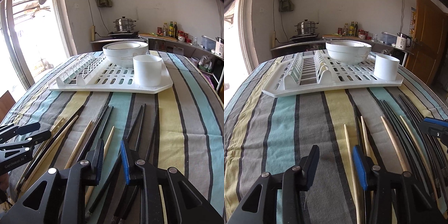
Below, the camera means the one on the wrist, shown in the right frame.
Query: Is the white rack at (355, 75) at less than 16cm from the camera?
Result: No.
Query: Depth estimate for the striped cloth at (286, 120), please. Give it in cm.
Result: Looks like 16cm.
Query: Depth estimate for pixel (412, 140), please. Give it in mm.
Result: Looks like 140mm.
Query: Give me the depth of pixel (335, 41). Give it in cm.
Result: Approximately 34cm.
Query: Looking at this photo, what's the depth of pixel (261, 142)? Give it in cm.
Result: 13cm from the camera.
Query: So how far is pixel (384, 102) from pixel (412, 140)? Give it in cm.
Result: 10cm or so.
